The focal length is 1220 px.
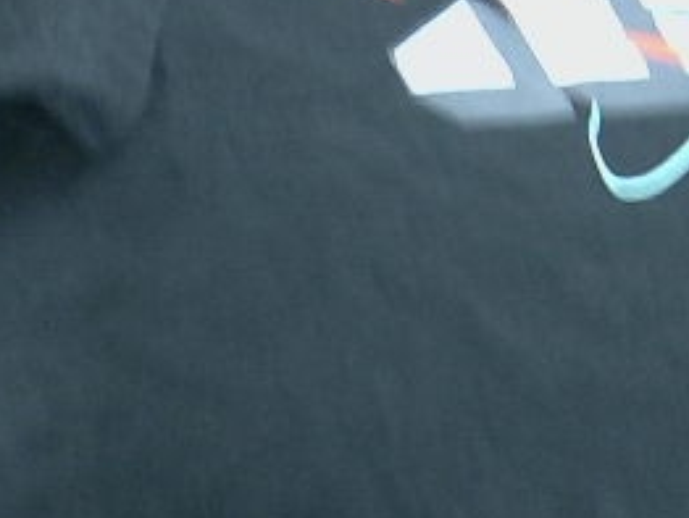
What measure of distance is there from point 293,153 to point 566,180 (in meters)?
0.098

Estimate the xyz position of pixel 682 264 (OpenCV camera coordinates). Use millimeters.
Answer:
(118, 2, 437)

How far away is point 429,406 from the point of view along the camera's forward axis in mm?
401

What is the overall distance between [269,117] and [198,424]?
0.104m

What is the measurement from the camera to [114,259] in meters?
0.382

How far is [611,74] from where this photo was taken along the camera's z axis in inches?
17.53

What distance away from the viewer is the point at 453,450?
1.312 feet

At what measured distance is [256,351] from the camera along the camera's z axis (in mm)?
389

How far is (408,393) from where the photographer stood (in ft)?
1.314

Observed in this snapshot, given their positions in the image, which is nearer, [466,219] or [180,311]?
[180,311]

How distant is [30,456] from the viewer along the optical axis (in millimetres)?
362

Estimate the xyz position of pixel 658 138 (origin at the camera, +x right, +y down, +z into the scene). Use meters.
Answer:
(0.111, -0.042, 0.445)

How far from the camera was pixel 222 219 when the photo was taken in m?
0.395

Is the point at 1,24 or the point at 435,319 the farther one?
the point at 435,319

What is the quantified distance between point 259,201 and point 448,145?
7.0 centimetres

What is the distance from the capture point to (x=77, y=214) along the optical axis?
382 mm

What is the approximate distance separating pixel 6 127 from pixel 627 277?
0.703ft

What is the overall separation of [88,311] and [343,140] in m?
0.103

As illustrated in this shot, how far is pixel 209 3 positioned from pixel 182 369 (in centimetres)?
12.2

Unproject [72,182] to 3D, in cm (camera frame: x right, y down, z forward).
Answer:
(-8.6, -2.4, 38.3)
